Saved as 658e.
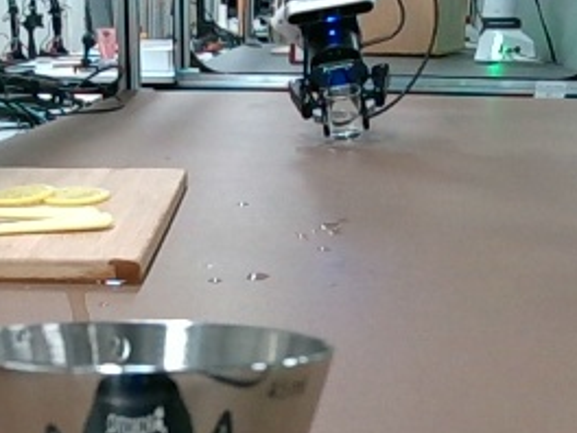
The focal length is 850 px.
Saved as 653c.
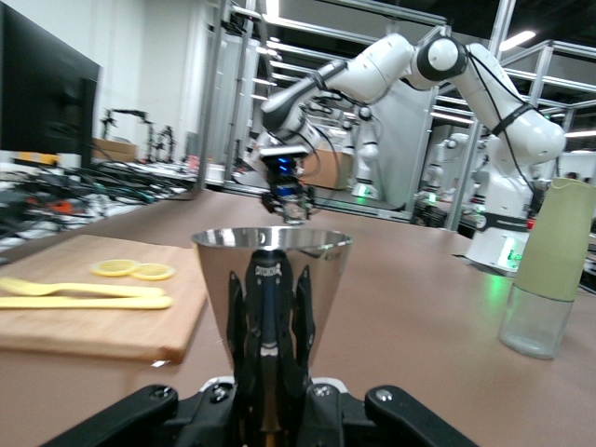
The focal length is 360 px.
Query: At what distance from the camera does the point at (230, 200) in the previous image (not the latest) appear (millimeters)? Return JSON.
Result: {"value_mm": 784}
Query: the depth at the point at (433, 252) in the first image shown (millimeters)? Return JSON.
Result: {"value_mm": 634}
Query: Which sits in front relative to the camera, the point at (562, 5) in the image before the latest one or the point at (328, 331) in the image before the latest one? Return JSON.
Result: {"value": "point at (328, 331) in the image before the latest one"}
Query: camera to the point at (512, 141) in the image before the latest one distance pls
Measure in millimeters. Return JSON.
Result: {"value_mm": 1205}
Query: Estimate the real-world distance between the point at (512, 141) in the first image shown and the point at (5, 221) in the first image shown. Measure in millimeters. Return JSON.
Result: {"value_mm": 795}
